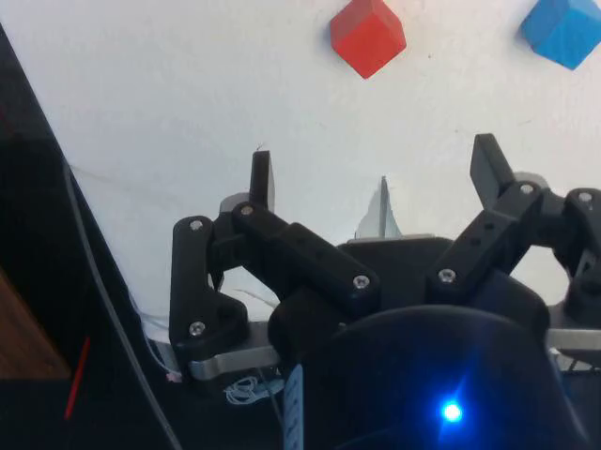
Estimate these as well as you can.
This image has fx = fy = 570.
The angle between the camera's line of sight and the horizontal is 44°.
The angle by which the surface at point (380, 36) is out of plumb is 89°.
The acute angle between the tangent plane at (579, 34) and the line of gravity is 89°.
